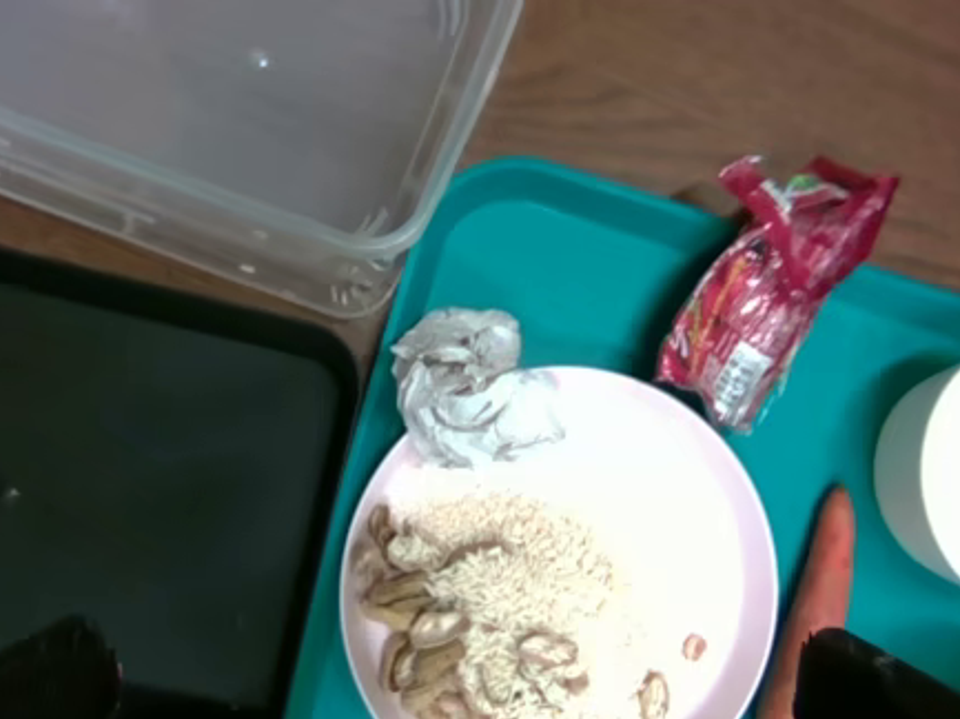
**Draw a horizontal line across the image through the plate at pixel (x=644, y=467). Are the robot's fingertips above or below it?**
below

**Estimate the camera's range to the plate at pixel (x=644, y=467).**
31.5 cm

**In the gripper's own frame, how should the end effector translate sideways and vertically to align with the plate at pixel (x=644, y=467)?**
right by 8.2 cm, down by 9.2 cm

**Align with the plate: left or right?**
right

